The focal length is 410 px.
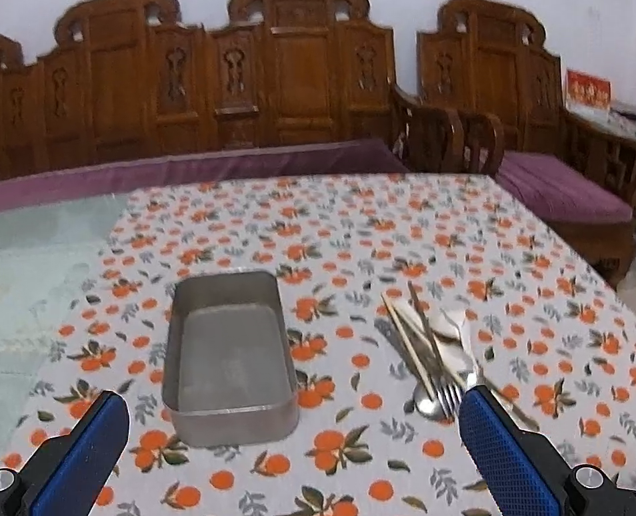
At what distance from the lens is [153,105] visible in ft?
4.455

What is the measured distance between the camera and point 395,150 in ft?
4.547

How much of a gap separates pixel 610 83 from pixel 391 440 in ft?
6.654

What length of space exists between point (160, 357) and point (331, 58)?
130.4cm

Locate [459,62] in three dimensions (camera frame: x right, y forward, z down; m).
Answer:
(0.570, 1.440, -0.784)

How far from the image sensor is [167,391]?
34.8 centimetres

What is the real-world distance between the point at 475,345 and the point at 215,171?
3.313ft

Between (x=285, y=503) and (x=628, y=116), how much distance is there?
83.24 inches

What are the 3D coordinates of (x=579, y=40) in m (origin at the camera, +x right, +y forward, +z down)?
(1.227, 1.422, -1.019)

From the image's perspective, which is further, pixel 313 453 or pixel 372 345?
pixel 372 345

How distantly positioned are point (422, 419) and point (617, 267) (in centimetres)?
132.2

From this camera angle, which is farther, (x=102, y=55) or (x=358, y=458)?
(x=102, y=55)

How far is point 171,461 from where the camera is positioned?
1.051 ft

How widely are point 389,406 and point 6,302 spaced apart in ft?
1.903

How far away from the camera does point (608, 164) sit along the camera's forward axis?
1.259 metres

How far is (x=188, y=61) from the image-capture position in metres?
1.331

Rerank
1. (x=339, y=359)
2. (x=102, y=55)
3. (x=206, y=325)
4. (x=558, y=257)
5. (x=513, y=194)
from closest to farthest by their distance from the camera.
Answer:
(x=339, y=359)
(x=206, y=325)
(x=558, y=257)
(x=513, y=194)
(x=102, y=55)

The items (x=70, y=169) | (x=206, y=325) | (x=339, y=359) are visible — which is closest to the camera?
(x=339, y=359)

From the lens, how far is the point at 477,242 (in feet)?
2.200

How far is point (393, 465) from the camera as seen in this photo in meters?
0.328

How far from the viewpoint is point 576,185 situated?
3.996 ft

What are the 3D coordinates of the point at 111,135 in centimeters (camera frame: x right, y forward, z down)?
(-77.2, 136.3, -47.4)
